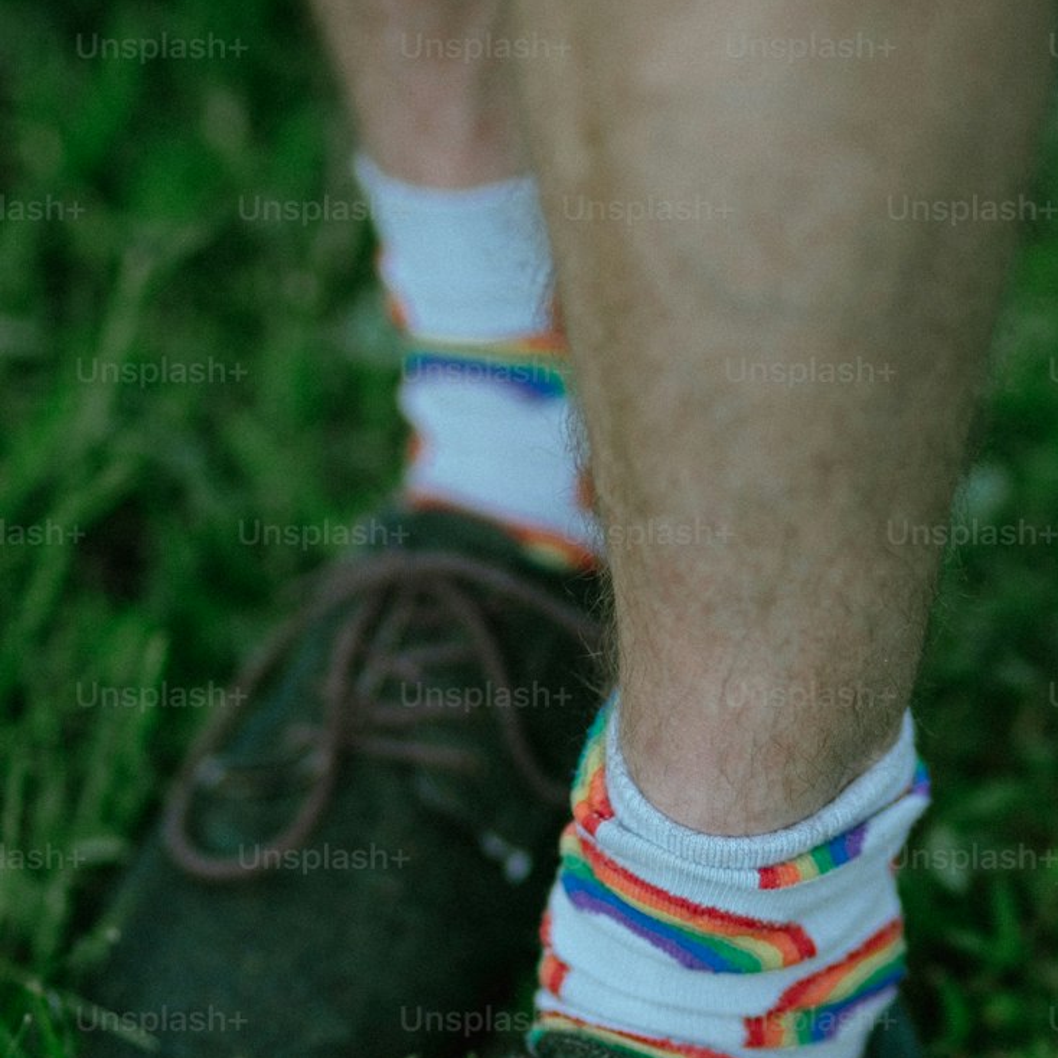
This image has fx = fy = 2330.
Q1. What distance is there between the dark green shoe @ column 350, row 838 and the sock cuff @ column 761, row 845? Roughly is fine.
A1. 20 cm

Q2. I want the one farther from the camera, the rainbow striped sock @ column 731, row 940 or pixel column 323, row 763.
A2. pixel column 323, row 763

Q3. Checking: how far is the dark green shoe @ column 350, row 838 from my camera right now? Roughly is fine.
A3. 73 cm

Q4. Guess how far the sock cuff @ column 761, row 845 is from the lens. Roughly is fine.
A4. 58 cm

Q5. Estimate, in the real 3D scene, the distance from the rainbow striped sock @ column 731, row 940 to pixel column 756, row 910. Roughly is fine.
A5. 1 cm

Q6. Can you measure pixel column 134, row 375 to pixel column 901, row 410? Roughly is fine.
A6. 50 cm

